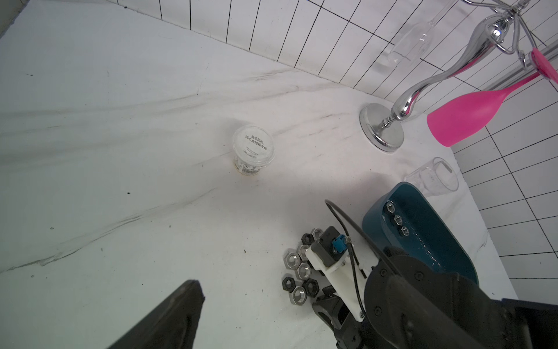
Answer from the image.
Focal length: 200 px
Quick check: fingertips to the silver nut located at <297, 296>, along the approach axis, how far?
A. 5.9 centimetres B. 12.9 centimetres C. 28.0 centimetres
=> B. 12.9 centimetres
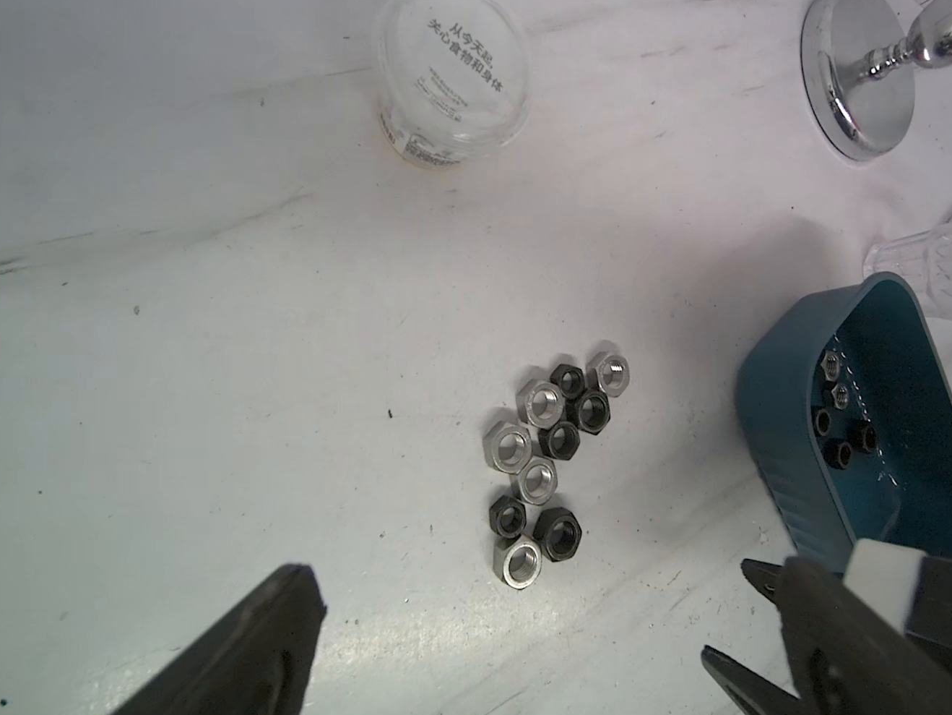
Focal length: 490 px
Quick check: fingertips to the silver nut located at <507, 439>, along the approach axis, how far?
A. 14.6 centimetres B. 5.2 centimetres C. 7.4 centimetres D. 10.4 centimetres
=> A. 14.6 centimetres
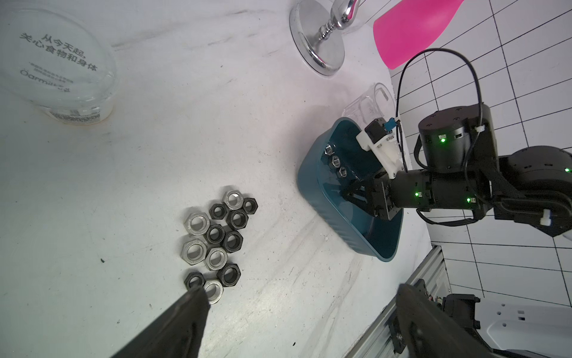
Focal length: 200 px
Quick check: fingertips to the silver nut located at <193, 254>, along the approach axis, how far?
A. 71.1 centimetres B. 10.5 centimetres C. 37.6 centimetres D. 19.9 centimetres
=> B. 10.5 centimetres
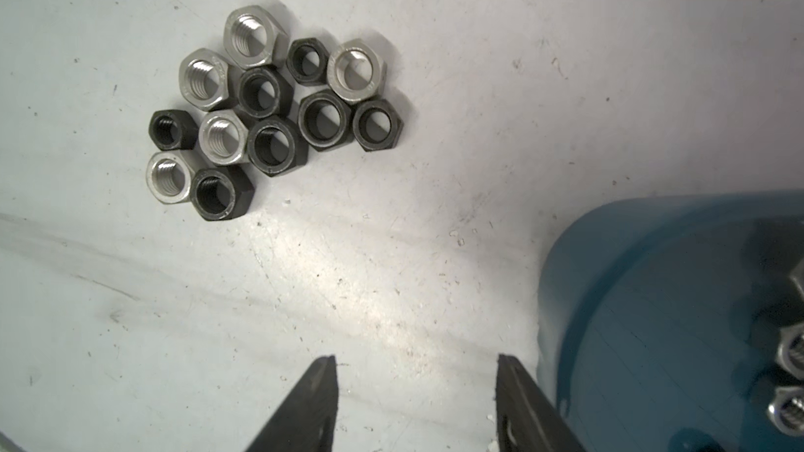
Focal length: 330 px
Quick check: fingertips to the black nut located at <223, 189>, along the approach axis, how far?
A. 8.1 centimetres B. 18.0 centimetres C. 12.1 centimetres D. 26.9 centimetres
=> A. 8.1 centimetres
